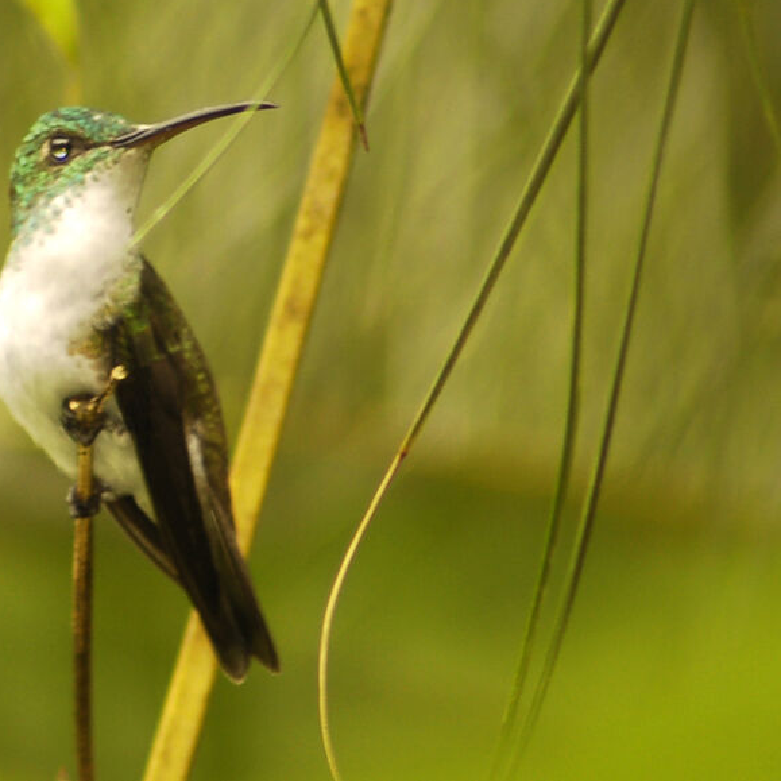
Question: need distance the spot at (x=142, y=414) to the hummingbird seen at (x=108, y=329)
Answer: 1.2 cm

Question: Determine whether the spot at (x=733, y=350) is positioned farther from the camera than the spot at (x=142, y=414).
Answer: yes

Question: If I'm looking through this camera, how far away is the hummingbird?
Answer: 24.3 cm

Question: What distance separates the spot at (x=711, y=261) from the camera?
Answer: 32.8 cm

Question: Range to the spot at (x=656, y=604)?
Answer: 33.4 cm

